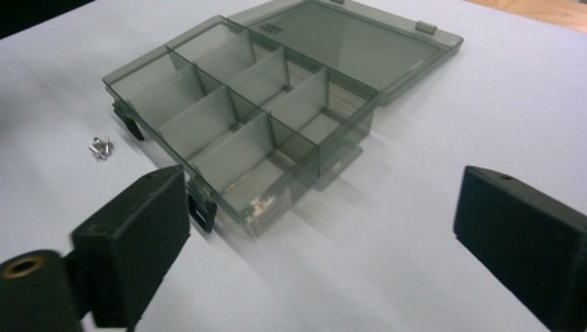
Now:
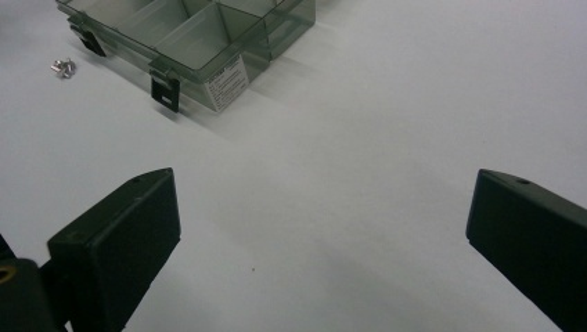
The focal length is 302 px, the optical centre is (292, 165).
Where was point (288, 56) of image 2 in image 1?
[337, 172]
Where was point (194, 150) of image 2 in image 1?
[223, 284]
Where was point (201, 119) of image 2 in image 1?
[235, 243]
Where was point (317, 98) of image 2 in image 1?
[368, 238]
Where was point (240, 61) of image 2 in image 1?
[286, 191]
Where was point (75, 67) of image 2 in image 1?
[112, 147]
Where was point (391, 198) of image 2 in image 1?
out of view
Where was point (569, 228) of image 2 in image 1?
on the gripper
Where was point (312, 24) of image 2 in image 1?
[366, 134]
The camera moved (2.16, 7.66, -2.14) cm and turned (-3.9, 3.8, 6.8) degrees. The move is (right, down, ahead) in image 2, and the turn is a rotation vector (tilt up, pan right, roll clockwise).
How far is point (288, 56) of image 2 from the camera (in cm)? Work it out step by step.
Match in image 1: (337, 172)
Lens distortion: small
Corrected for the turn = (337, 172) rotated by (3.9, -3.8, -6.8) degrees = (316, 147)
Parallax in y = 147 - 56 = 91 px
Pixels from centre = 147 - 165 = -18 px
Depth = (focal length * move down - pixels from centre * move ahead) / parallax = (302 * 7.66 - (-18) * (-2.14)) / 91 = (2313.32 - 38.52) / 91 = 2274.8 / 91 = 25.0 cm
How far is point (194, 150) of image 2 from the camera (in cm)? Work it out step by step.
Match in image 1: (223, 284)
Lens distortion: small
Corrected for the turn = (223, 284) rotated by (3.9, -3.8, -6.8) degrees = (217, 271)
Parallax in y = 271 - 150 = 121 px
Pixels from centre = 271 - 165 = 106 px
Depth = (focal length * move down - pixels from centre * move ahead) / parallax = (302 * 7.66 - 106 * (-2.14)) / 121 = (2313.32 - (-226.84)) / 121 = 2540.16 / 121 = 21.0 cm
